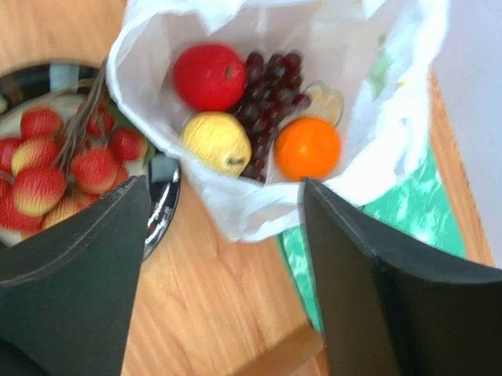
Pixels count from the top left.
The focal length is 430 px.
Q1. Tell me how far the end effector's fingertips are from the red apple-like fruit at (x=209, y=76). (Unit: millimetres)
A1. 296 mm.

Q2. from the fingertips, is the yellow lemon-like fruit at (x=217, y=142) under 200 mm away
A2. Nope.

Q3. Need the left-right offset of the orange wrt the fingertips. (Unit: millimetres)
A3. 93 mm right.

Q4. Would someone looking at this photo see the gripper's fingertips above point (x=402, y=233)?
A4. Yep.

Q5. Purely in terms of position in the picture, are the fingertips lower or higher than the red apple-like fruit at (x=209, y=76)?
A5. Lower.

